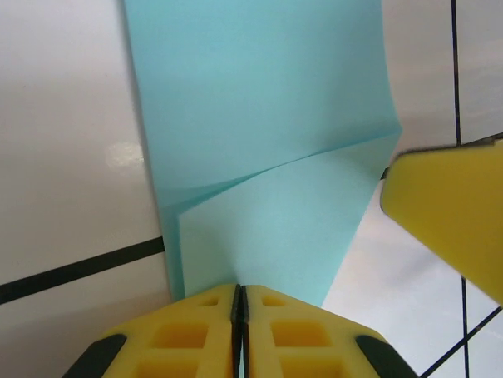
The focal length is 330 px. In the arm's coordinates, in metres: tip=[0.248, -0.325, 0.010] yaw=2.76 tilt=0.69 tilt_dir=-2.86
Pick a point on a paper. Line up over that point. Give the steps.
Paper: pixel (253, 103)
Spot straight below the gripper: (236, 297)
Offset right in the picture ~ 0.006 m
Offset up in the picture ~ 0.055 m
Picture right, in the arm's axes = (cos(yaw), sin(yaw)) = (cos(2.76), sin(2.76)) = (-0.928, 0.372)
Picture up, in the arm's axes = (-sin(yaw), cos(yaw)) = (-0.372, -0.928)
Move = offset right * picture right + offset up * picture up = 0.006 * (-0.928, 0.372) + 0.055 * (-0.372, -0.928) = (-0.026, -0.049) m
Goal = tip + move = (0.248, -0.325) + (-0.026, -0.049) = (0.222, -0.374) m
Length of the move = sqrt((-0.026)**2 + (-0.049)**2) = 0.055 m
Already lined up (within 0.02 m)? 0.055 >= 0.02, so no
